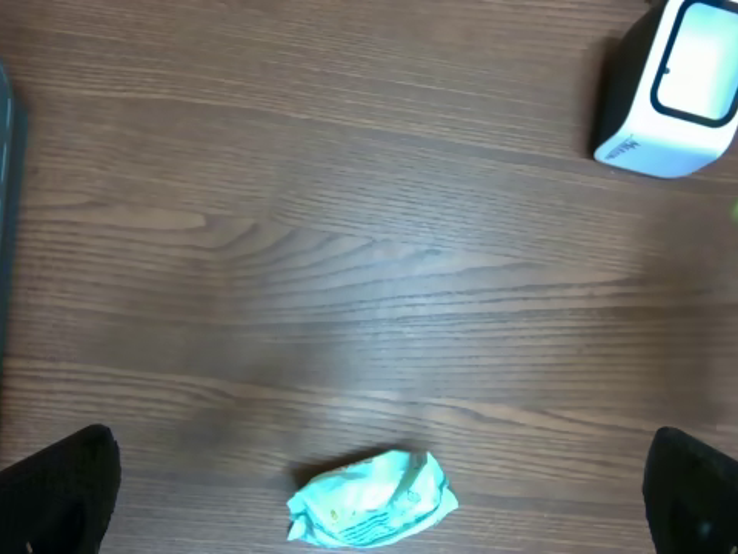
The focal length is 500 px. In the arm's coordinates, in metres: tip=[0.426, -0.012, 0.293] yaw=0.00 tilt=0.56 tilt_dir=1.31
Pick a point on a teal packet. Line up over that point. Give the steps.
Teal packet: pixel (372, 500)
Where the gripper would land: (311, 353)
Gap right in the image ~ 0.043 m
Gap up in the image ~ -0.100 m
Image right, in the arm's axes = (cos(yaw), sin(yaw)) = (cos(0.00), sin(0.00)) = (1.000, 0.000)
Image up, in the arm's axes = (-sin(yaw), cos(yaw)) = (0.000, 1.000)
Move = gap right * image right + gap up * image up = 0.043 * (1.000, 0.000) + (-0.100) * (0.000, 1.000) = (0.043, -0.100) m
New position = tip + move = (0.426, -0.012) + (0.043, -0.100) = (0.469, -0.112) m
Distance to move = sqrt(0.043**2 + (-0.100)**2) = 0.109 m
Already lined up (within 0.02 m)? 0.109 >= 0.02, so no
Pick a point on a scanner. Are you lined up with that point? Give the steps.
Scanner: pixel (681, 85)
Where the gripper would land: (311, 353)
Gap right in the image ~ 0.267 m
Gap up in the image ~ 0.203 m
Image right, in the arm's axes = (cos(yaw), sin(yaw)) = (cos(0.00), sin(0.00)) = (1.000, 0.000)
Image up, in the arm's axes = (-sin(yaw), cos(yaw)) = (0.000, 1.000)
Move = gap right * image right + gap up * image up = 0.267 * (1.000, 0.000) + 0.203 * (0.000, 1.000) = (0.267, 0.203) m
New position = tip + move = (0.426, -0.012) + (0.267, 0.203) = (0.693, 0.191) m
Distance to move = sqrt(0.267**2 + 0.203**2) = 0.335 m
Lined up (within 0.02 m)? 0.335 >= 0.02, so no
